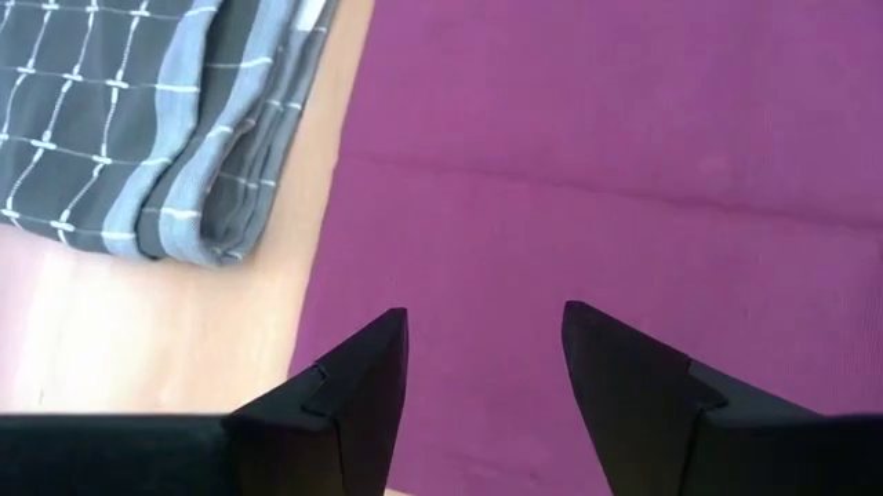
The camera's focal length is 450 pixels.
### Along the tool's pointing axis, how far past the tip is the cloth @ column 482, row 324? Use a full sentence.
In the gripper's forward direction, the gap from the tips to the cloth @ column 482, row 324 measures 4.1 cm.

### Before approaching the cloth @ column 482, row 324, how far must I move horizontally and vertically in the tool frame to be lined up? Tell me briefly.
You'd move 0.3 cm to the right and 2.1 cm down.

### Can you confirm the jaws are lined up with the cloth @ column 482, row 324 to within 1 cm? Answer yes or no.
No.

